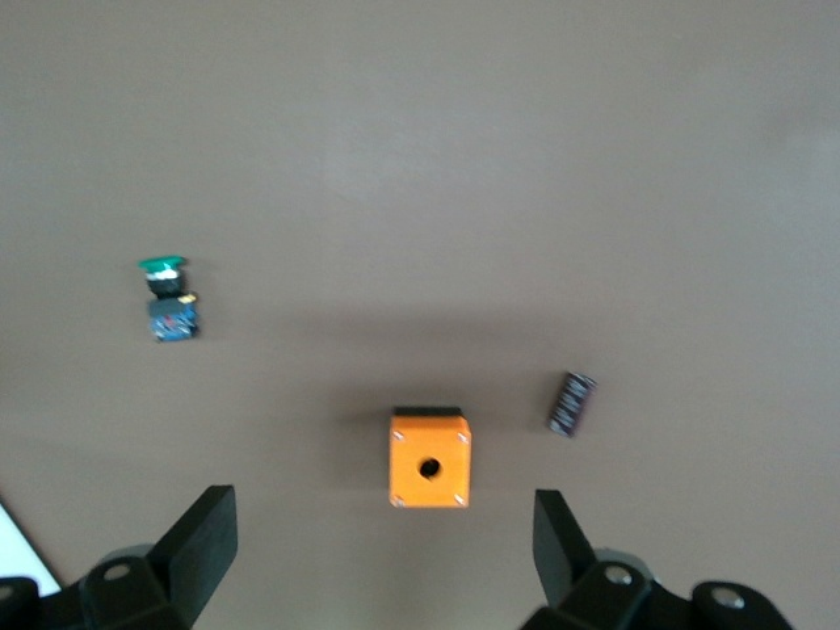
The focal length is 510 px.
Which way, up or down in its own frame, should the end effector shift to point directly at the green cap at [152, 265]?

up

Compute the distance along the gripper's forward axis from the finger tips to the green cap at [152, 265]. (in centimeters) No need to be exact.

32 cm

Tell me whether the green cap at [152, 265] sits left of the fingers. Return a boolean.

true

